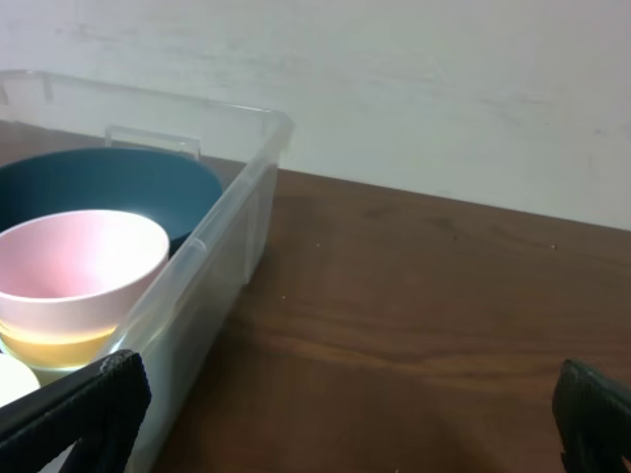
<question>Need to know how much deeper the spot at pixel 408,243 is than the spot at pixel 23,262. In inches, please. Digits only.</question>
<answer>11.2</answer>
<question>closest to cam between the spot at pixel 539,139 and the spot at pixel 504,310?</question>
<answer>spot at pixel 504,310</answer>
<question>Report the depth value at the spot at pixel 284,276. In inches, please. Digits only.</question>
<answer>16.3</answer>
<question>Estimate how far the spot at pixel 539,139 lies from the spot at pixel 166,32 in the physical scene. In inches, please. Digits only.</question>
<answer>20.4</answer>
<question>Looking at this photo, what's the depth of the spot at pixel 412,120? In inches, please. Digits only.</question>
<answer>22.5</answer>
